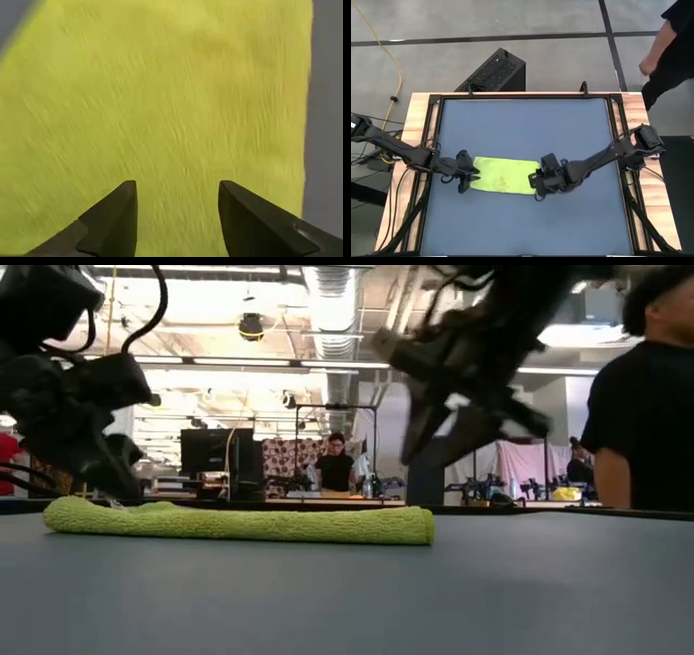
depth reading for the cloth at x=156, y=94: 0.15 m
wrist-cam TCP alignment to the cloth at x=156, y=94: Left: 0.01 m; up: 0.03 m
